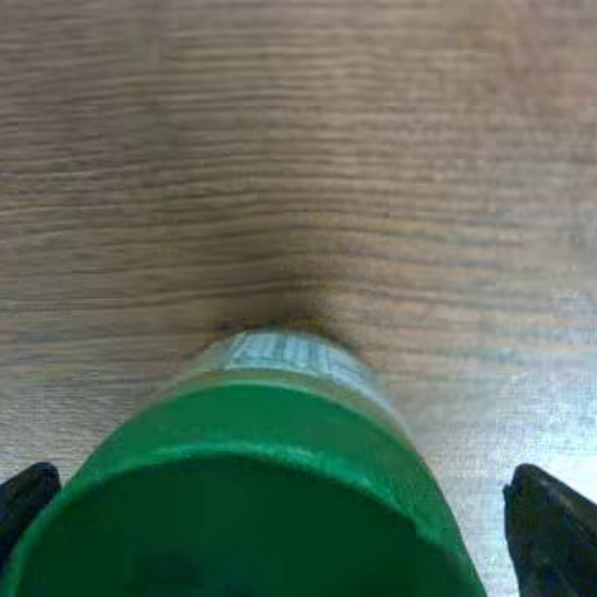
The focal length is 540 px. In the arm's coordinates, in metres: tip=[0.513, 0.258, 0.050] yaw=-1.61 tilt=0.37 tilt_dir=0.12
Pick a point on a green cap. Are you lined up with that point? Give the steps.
Green cap: at (252, 499)
Where the gripper would land: (277, 494)
Offset right in the picture ≈ -0.001 m
Offset up in the picture ≈ 0.013 m
Picture right, in the arm's axes = (cos(yaw), sin(yaw)) = (cos(-1.61), sin(-1.61)) = (-0.039, -0.999)
Picture up, in the arm's axes = (-sin(yaw), cos(yaw)) = (0.999, -0.039)
Move = offset right * picture right + offset up * picture up = -0.001 * (-0.039, -0.999) + 0.013 * (0.999, -0.039) = (0.013, 0.000) m
Target = tip + move = (0.513, 0.258) + (0.013, 0.000) = (0.526, 0.258) m
Length of the move = sqrt(0.013^2 + 0.000^2) = 0.013 m
Lined up (within 0.02 m)? 0.013 < 0.02, so yes
